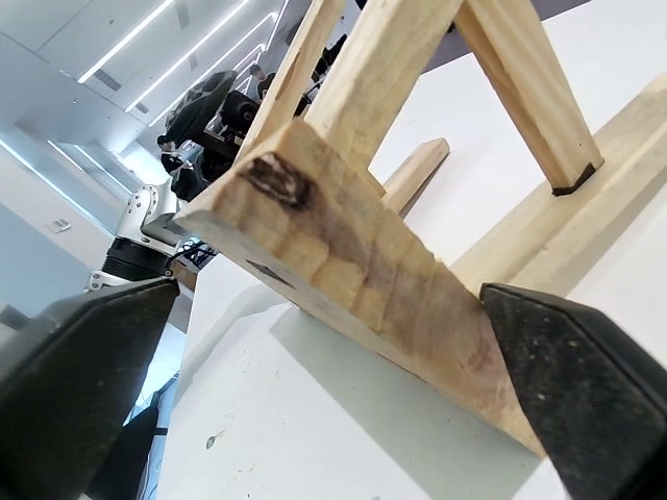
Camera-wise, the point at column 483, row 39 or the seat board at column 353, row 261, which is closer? the seat board at column 353, row 261
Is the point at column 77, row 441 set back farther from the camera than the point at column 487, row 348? no
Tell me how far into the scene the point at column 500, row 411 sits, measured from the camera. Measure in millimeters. 107 mm
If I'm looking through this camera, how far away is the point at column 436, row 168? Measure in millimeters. 338 mm
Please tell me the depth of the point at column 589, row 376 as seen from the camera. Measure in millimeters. 58 mm
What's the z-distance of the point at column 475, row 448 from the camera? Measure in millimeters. 131 mm
